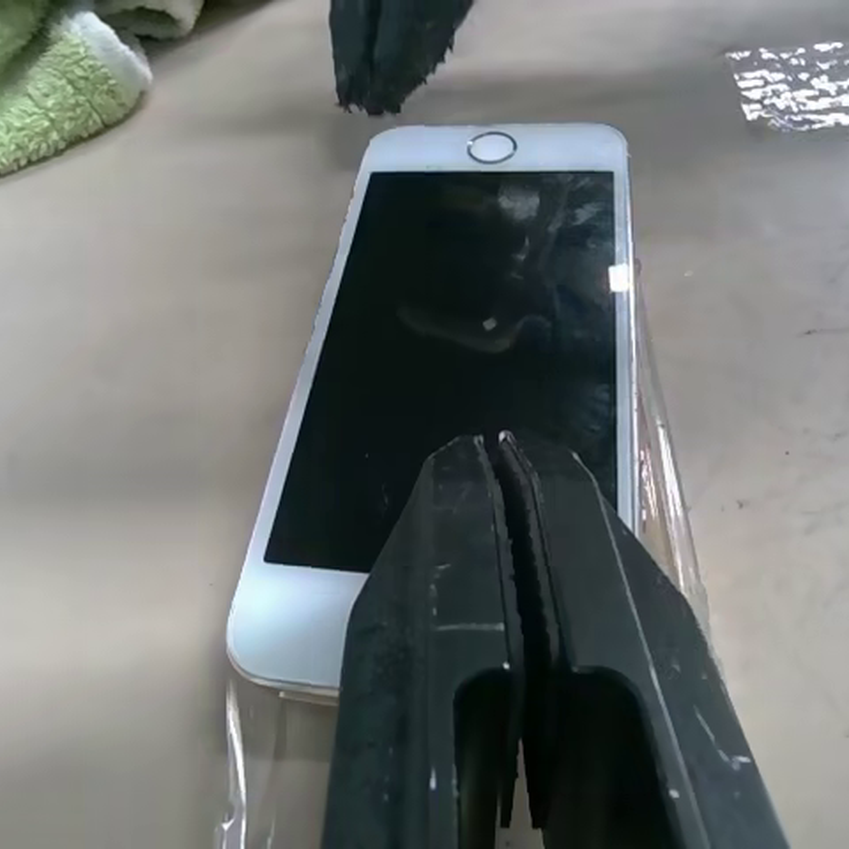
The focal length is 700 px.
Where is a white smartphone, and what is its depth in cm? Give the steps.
Pixel: (478, 308)
Endpoints: (301, 367), (638, 462)
Size in the image = sqrt((638 - 301)**2 + (462 - 367)**2) = 350 px
Physical size ~ 5.9 cm
Distance = focal length * physical size / size in the image = 700 * 5.9 / 350 = 11.8 cm
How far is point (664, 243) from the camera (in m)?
0.151
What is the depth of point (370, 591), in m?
0.068
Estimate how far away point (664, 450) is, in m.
0.116
